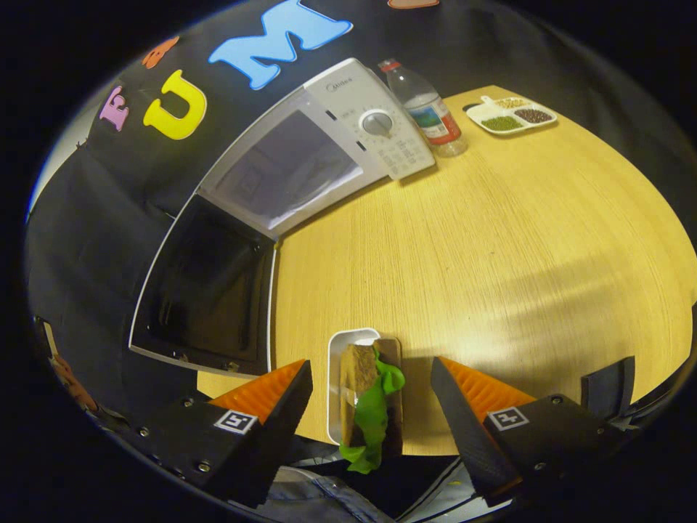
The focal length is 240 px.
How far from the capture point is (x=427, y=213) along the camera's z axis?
0.318 meters

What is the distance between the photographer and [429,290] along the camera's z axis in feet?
0.881

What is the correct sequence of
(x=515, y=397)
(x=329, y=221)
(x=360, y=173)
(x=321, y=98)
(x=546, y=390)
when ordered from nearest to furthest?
(x=515, y=397)
(x=546, y=390)
(x=321, y=98)
(x=360, y=173)
(x=329, y=221)

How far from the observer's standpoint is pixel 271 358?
0.397 meters

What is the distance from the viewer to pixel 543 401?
0.056 m

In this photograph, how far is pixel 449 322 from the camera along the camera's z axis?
236 millimetres

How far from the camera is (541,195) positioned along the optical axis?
20.9cm

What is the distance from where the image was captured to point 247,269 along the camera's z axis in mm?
454

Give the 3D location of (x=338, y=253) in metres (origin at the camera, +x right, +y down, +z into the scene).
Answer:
(-0.017, -0.017, 0.410)

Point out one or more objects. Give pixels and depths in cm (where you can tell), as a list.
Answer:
- tabletop (518, 239): 21.5 cm
- small white tray (335, 386)
- sandwich (370, 407)

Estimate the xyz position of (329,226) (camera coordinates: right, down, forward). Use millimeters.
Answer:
(-37, -79, 464)

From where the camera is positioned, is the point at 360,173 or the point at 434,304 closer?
the point at 434,304

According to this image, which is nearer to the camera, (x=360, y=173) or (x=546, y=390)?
(x=546, y=390)

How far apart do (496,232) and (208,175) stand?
461 millimetres

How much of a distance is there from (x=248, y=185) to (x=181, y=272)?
0.716ft

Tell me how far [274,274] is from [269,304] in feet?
0.270

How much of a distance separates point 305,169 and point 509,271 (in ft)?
1.207

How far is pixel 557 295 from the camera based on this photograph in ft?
0.537
